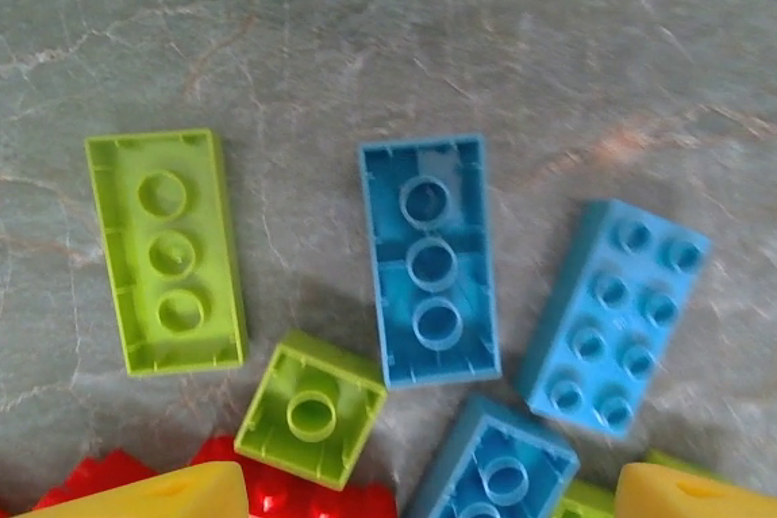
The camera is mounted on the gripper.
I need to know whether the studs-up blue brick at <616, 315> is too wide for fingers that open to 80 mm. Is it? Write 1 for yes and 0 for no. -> 0
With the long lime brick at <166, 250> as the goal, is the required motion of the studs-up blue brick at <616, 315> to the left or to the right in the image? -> Left
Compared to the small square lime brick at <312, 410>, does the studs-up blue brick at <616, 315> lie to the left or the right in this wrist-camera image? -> Right
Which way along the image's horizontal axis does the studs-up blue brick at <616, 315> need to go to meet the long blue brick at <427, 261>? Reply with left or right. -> Left
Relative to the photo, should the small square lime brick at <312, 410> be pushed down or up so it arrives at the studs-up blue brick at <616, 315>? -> Up
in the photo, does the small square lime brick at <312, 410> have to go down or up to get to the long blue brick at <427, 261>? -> Up
